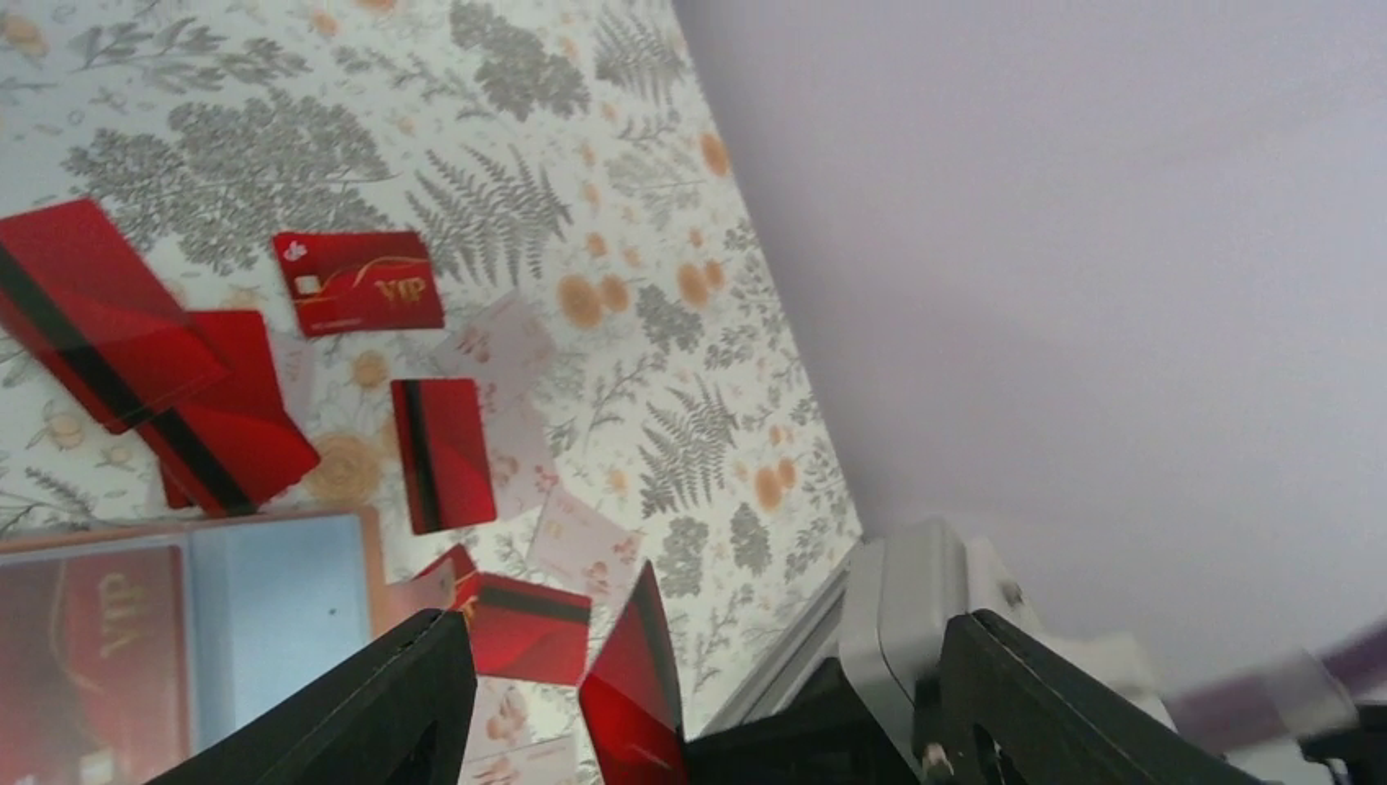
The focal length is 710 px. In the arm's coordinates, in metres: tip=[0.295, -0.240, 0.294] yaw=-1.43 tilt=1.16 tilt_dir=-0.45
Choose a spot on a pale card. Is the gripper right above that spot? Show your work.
Pale card: pixel (584, 548)
Where the gripper would land: (115, 687)
Error right in the image: about 0.230 m
Error up in the image: about 0.090 m
Image right, in the arm's axes = (cos(yaw), sin(yaw)) = (cos(-1.43), sin(-1.43)) = (0.140, -0.990)
Image up, in the arm's axes = (-sin(yaw), cos(yaw)) = (0.990, 0.140)
Move = error right * image right + error up * image up = 0.230 * (0.140, -0.990) + 0.090 * (0.990, 0.140) = (0.121, -0.215) m
Goal = tip + move = (0.295, -0.240) + (0.121, -0.215) = (0.416, -0.455) m
Distance to move = sqrt(0.121^2 + (-0.215)^2) = 0.247 m
Lined up (within 0.02 m)? 0.247 >= 0.02, so no
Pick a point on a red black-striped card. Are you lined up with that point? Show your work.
Red black-striped card: pixel (94, 314)
Where the gripper would land: (115, 687)
Error right in the image: about -0.045 m
Error up in the image: about 0.138 m
Image right, in the arm's axes = (cos(yaw), sin(yaw)) = (cos(-1.43), sin(-1.43)) = (0.140, -0.990)
Image up, in the arm's axes = (-sin(yaw), cos(yaw)) = (0.990, 0.140)
Move = error right * image right + error up * image up = -0.045 * (0.140, -0.990) + 0.138 * (0.990, 0.140) = (0.130, 0.064) m
Goal = tip + move = (0.295, -0.240) + (0.130, 0.064) = (0.425, -0.176) m
Distance to move = sqrt(0.130^2 + 0.064^2) = 0.145 m
Lined up (within 0.02 m)? 0.145 >= 0.02, so no
